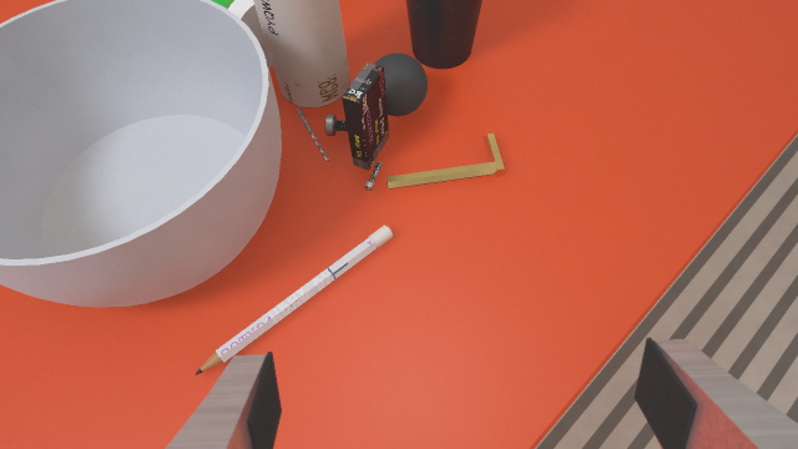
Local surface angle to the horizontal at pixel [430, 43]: 85 degrees
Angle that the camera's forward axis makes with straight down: 31 degrees
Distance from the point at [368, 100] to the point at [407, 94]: 2 inches
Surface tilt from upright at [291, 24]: 0 degrees
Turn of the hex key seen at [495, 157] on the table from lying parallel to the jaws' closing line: 6 degrees
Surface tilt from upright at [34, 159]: 22 degrees
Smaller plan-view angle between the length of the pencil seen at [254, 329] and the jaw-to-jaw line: 38 degrees
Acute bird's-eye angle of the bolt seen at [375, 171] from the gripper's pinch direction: 68 degrees
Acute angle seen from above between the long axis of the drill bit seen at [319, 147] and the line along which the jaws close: 64 degrees
